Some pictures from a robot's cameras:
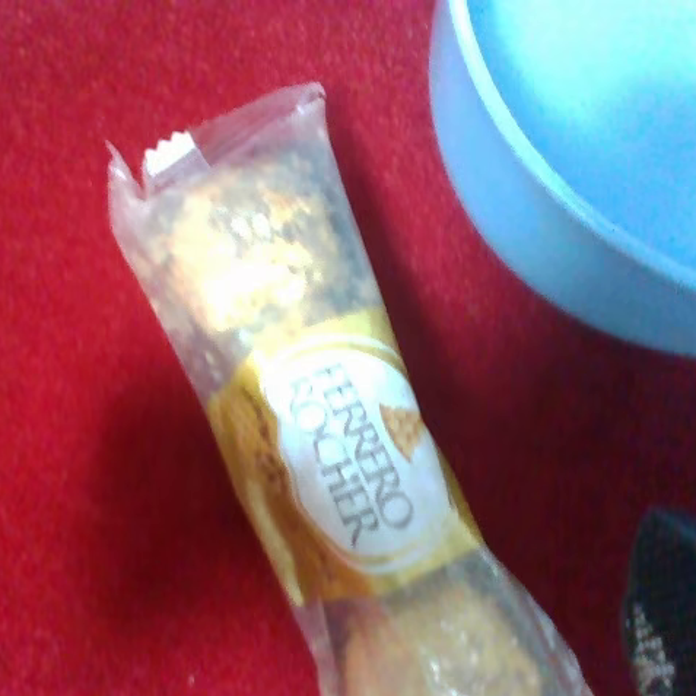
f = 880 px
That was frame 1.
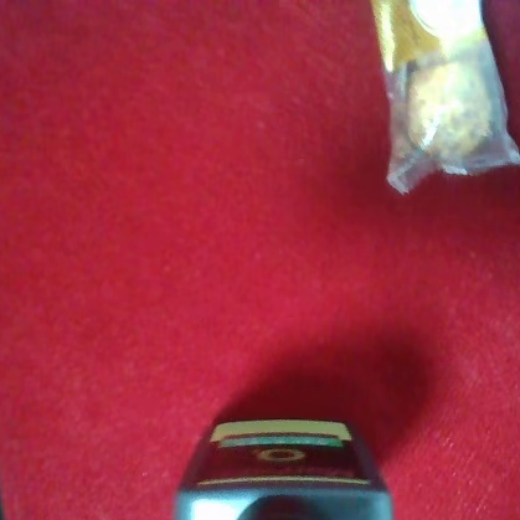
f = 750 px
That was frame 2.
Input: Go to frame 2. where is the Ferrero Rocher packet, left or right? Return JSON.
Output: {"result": "right"}
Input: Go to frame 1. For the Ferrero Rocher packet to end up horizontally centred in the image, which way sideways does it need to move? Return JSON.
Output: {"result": "right"}
